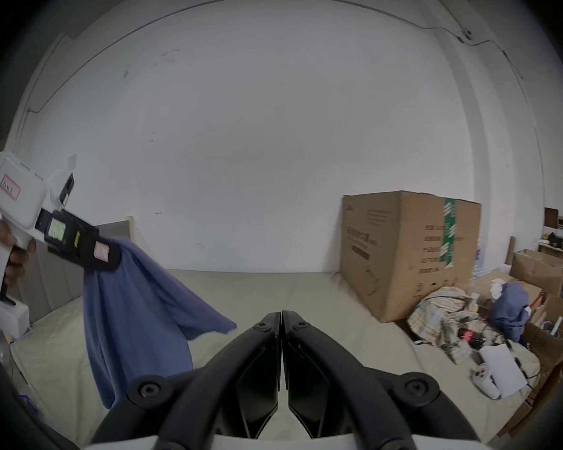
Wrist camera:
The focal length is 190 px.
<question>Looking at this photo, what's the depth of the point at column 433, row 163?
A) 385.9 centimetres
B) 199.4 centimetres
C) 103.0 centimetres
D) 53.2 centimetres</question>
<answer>C</answer>
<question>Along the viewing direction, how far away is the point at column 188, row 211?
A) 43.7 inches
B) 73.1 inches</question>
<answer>A</answer>
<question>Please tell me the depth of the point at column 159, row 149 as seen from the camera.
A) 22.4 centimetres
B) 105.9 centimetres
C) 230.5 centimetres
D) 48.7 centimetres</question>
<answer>B</answer>
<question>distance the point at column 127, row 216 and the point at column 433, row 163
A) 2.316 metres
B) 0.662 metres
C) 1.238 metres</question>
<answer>A</answer>
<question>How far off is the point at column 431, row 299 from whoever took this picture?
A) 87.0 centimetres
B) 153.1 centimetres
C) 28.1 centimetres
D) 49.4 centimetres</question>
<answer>D</answer>
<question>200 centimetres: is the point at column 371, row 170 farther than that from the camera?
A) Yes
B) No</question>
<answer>B</answer>
